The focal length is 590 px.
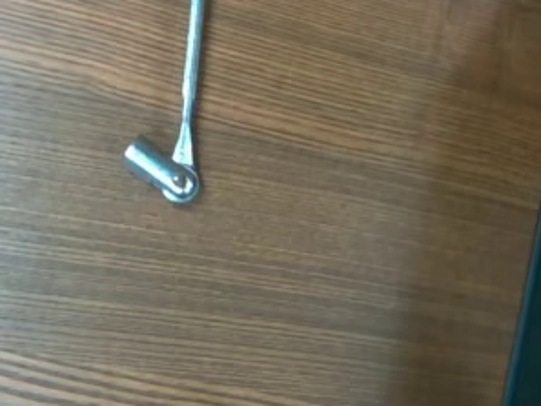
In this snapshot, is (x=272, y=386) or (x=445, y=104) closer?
(x=272, y=386)

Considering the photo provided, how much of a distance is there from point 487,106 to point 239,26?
0.13 metres

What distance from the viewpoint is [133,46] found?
27.2 cm

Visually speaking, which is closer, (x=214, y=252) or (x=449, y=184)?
(x=214, y=252)

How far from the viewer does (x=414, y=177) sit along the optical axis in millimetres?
301

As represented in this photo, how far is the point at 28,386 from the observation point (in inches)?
9.88

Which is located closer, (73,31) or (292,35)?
(73,31)

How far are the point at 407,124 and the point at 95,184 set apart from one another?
15.5cm

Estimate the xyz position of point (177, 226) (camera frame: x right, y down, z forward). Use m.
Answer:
(-0.043, 0.011, 0.271)

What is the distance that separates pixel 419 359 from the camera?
295 millimetres

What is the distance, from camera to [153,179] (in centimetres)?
25.9

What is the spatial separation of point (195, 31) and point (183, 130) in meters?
0.05

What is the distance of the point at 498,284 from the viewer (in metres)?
0.31

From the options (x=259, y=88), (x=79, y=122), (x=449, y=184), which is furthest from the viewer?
(x=449, y=184)

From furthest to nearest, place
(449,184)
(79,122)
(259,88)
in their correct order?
1. (449,184)
2. (259,88)
3. (79,122)

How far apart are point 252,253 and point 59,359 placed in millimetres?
100

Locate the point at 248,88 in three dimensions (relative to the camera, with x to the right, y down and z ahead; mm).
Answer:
(-11, -54, 284)

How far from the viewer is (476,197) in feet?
1.01

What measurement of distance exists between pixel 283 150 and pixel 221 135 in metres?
0.03

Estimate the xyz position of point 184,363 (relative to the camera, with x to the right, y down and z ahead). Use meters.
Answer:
(-0.040, 0.074, 0.268)

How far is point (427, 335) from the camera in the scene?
0.975ft

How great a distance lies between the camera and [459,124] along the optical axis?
30.9cm

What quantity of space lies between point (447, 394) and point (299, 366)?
79mm
